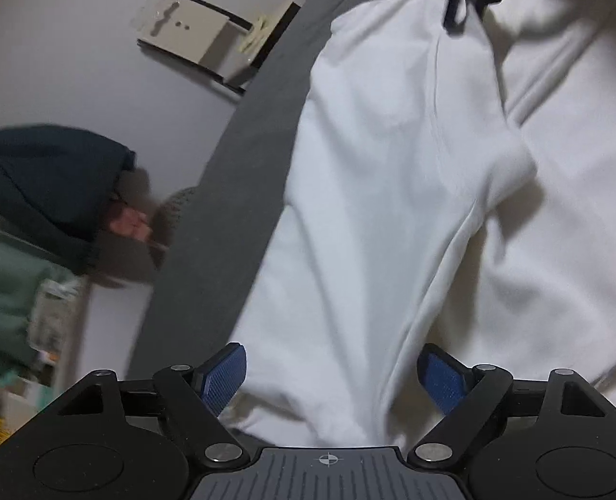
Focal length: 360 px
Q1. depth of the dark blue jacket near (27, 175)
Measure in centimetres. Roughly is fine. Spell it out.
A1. One hundred three centimetres

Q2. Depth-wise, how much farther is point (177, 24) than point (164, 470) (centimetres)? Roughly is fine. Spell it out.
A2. One hundred forty-three centimetres

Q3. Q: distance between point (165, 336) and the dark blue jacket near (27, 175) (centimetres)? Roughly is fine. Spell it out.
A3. One hundred one centimetres

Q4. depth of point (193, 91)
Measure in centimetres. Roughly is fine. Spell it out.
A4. One hundred sixty-five centimetres

